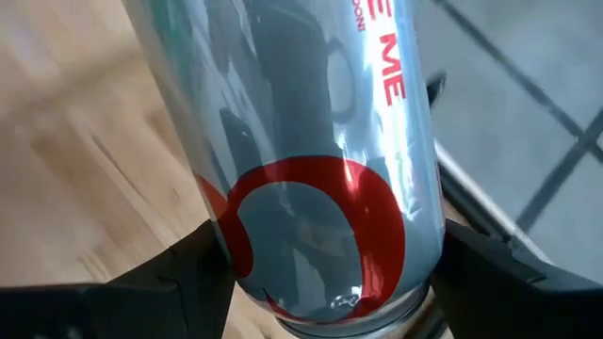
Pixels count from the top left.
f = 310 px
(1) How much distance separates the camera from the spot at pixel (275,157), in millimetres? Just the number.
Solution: 64
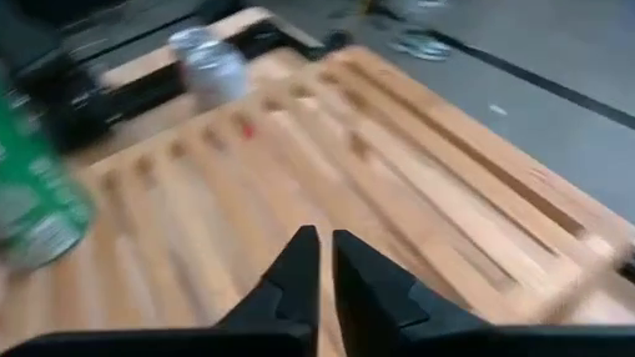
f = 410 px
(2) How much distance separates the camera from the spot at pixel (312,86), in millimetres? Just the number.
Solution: 333
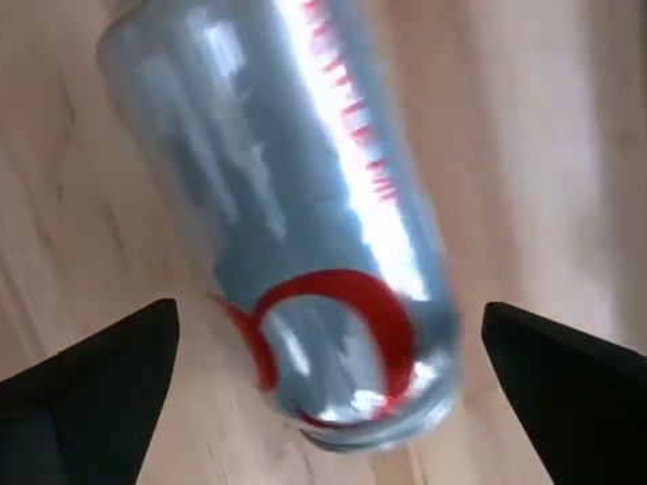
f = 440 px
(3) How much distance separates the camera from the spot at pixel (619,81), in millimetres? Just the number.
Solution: 167
